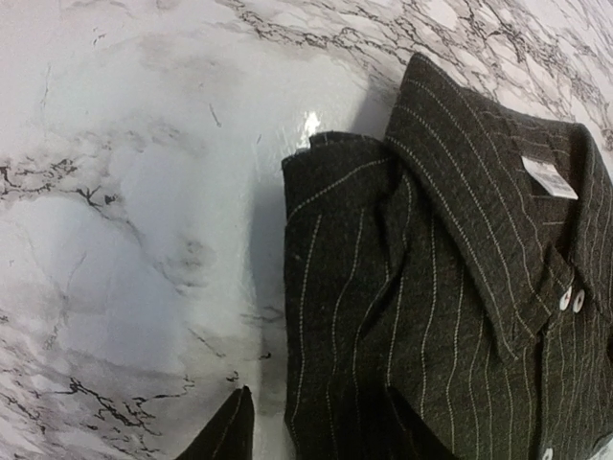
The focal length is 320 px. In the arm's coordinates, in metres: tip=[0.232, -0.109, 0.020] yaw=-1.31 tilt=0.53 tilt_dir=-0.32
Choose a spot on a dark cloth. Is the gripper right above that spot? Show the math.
Dark cloth: pixel (433, 261)
Going straight down, the gripper lands at: (315, 404)
Error right in the picture ≈ 0.033 m
Error up in the picture ≈ 0.045 m
Picture right, in the arm's axes = (cos(yaw), sin(yaw)) = (cos(-1.31), sin(-1.31)) = (0.258, -0.966)
Picture up, in the arm's axes = (-sin(yaw), cos(yaw)) = (0.966, 0.258)
Move = error right × picture right + error up × picture up = 0.033 × (0.258, -0.966) + 0.045 × (0.966, 0.258) = (0.052, -0.020) m
New position = tip + move = (0.232, -0.109) + (0.052, -0.020) = (0.284, -0.129) m
Length of the move = √(0.052² + (-0.020)²) = 0.056 m
Lined up (within 0.02 m)? 0.056 ≥ 0.02, so no
